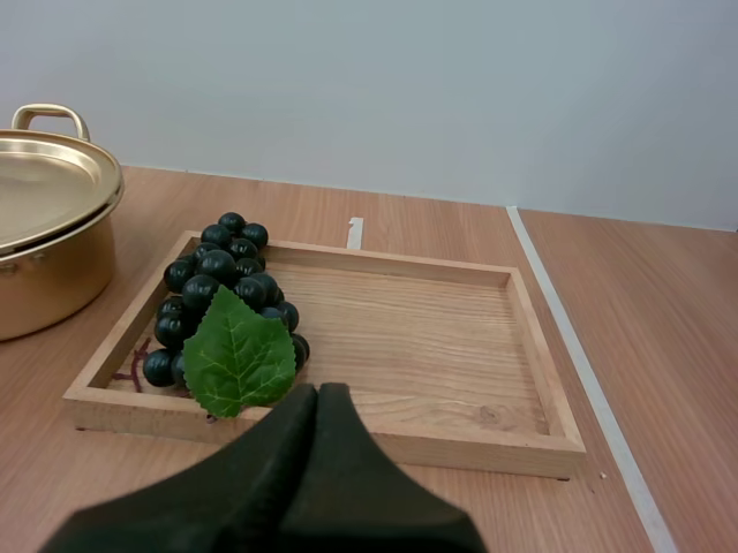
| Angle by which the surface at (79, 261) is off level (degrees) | 78 |
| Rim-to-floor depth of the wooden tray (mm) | 16 |
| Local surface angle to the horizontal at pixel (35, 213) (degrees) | 8 |
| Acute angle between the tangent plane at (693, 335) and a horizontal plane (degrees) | 0 |
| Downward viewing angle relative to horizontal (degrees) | 37 |
